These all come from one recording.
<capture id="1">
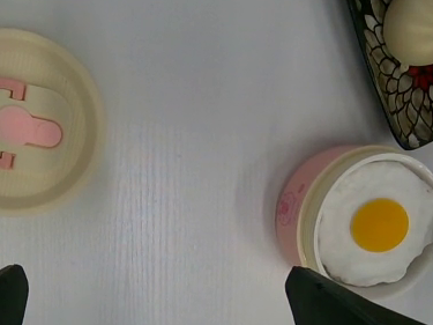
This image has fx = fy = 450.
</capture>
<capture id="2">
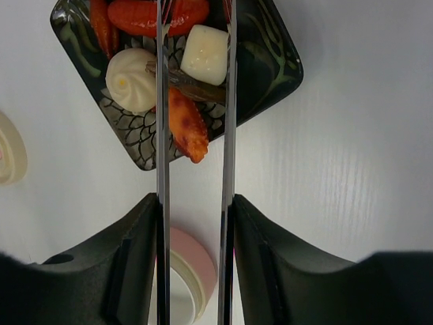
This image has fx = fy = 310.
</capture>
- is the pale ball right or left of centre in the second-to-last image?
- right
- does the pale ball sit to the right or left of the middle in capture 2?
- left
